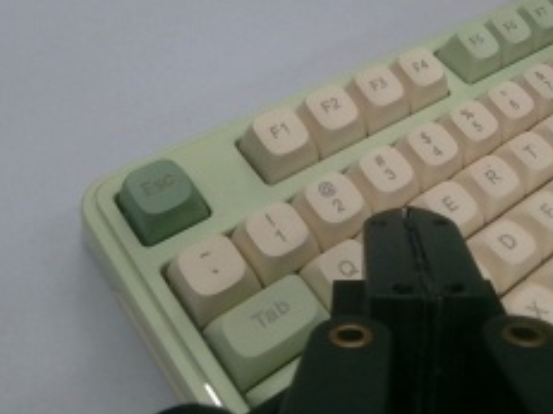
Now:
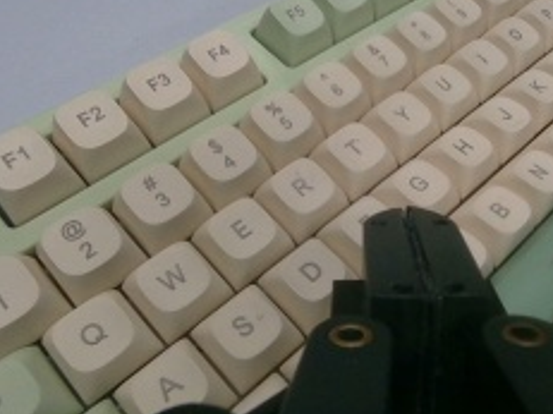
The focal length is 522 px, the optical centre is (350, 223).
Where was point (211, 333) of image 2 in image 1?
hidden
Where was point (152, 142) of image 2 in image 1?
[367, 132]
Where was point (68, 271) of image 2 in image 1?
[326, 219]
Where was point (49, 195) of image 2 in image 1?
[298, 162]
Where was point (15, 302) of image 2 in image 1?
[291, 237]
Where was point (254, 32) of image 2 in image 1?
[438, 55]
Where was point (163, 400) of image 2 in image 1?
hidden
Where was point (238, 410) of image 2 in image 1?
hidden
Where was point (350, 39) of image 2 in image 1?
[514, 66]
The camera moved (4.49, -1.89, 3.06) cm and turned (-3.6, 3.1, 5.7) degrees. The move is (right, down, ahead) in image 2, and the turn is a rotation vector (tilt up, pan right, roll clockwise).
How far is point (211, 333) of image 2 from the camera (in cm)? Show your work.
Match in image 1: hidden, so can't triangulate
Depth by eye ≈ 10.8 cm
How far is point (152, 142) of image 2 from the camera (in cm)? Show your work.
Match in image 1: (367, 132)
Lens distortion: small
With the camera's turn undone = (367, 132) rotated by (3.6, -3.1, -5.7) degrees = (328, 98)
Parallax in x = 328 - 152 = 176 px
Pixels from centre = 328 - 350 = -22 px
Depth = (focal length × move right - pixels from centre × move ahead) / parallax = (522 × 4.49 - (-22) × 3.06) / 176 = (2343.78 - (-67.32)) / 176 = 2411.1 / 176 = 13.7 cm
